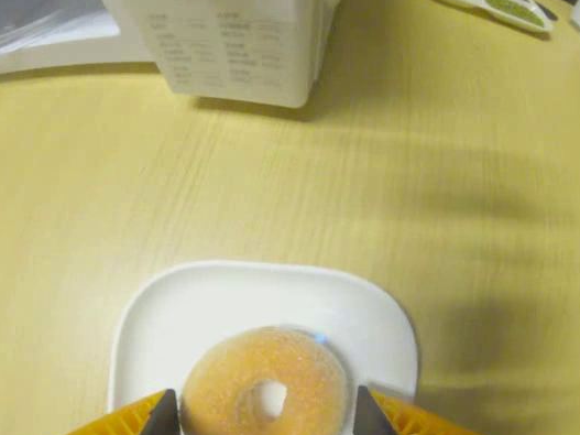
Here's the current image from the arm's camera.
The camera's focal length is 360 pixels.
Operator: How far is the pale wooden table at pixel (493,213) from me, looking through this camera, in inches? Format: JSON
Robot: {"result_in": 6.9}
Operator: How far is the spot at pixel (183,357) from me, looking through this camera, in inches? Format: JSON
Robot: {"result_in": 5.8}
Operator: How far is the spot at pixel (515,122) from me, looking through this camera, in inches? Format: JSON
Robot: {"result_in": 7.8}
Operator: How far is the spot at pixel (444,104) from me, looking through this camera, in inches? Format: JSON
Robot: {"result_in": 8.0}
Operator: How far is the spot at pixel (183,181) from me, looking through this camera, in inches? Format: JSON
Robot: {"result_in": 7.5}
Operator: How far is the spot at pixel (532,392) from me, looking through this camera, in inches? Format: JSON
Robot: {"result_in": 5.4}
